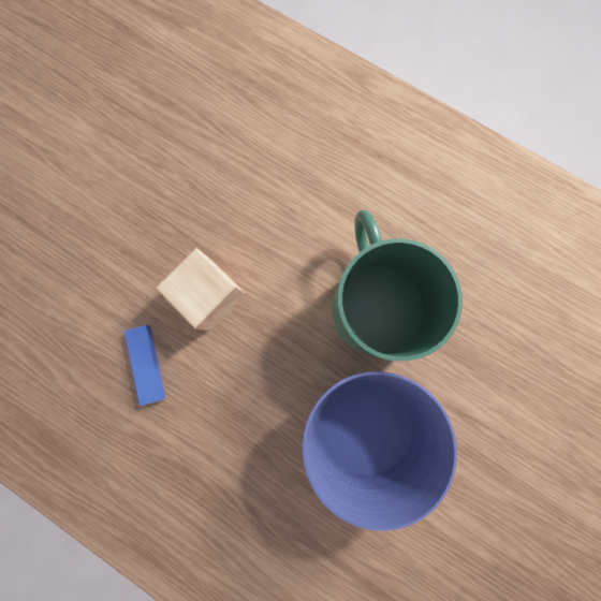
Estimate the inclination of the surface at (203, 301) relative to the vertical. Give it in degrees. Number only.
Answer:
90
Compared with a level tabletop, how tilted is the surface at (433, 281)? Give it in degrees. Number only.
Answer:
90
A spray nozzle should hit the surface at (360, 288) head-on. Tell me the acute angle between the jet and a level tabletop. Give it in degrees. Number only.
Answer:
90
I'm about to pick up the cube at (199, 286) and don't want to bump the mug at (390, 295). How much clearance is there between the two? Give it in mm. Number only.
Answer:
83
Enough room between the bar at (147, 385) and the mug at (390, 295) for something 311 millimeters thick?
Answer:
No.
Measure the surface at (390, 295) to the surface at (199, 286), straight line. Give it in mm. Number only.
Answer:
172
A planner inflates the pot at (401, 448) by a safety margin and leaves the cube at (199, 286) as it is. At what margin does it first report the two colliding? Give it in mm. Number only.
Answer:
112
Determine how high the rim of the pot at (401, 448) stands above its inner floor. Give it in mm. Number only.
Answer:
71
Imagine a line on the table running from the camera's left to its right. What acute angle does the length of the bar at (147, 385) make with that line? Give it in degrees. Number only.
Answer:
75
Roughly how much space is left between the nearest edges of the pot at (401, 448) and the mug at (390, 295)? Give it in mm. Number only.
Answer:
9
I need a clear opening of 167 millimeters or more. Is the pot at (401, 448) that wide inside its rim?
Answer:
No.
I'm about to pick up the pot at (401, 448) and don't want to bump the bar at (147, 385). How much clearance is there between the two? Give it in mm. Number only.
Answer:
140
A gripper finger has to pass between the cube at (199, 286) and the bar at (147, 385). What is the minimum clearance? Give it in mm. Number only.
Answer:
37
